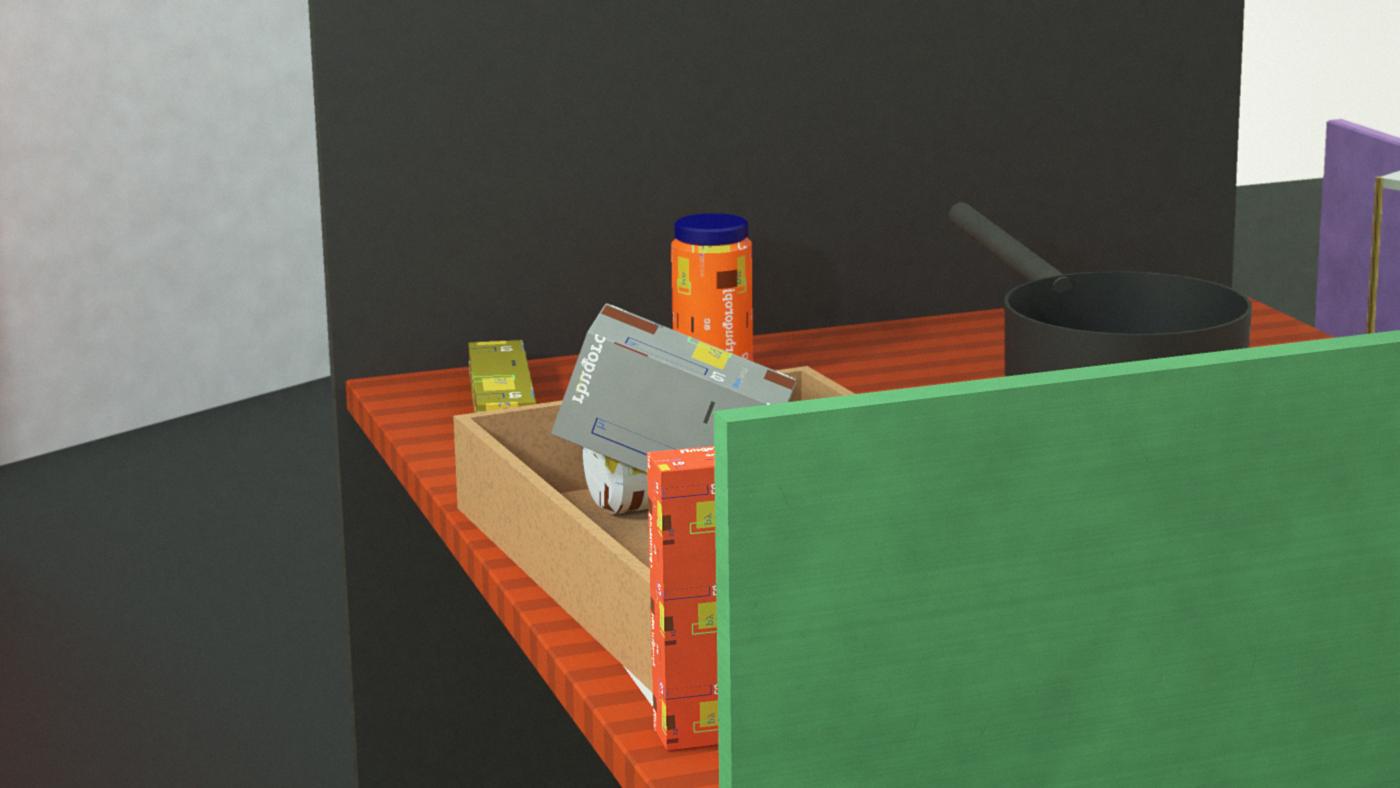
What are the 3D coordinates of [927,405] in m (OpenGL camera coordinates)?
(0.117, -0.006, -1.340)

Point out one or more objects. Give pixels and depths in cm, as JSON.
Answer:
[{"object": "box", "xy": [499, 375], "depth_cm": 224.0}]

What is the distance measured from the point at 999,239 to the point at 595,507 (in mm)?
496

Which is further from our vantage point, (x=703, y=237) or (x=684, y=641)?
(x=703, y=237)

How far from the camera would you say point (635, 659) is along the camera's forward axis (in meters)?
1.698

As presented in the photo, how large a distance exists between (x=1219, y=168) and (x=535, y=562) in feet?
3.370

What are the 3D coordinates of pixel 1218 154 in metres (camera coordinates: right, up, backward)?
(0.513, 0.237, -2.590)

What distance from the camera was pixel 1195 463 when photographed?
4.604 ft

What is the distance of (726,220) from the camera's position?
2.290 meters

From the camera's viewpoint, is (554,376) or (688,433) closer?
(688,433)

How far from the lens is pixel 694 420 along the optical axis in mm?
1899

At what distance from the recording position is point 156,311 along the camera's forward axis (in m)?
5.230

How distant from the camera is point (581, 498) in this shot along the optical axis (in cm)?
203.0

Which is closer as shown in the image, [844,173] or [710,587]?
[710,587]

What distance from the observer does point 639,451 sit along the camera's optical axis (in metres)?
1.915

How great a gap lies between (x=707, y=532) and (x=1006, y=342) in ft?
2.118

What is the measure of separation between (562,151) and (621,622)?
755 millimetres

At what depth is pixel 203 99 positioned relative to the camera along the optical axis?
521.3 cm
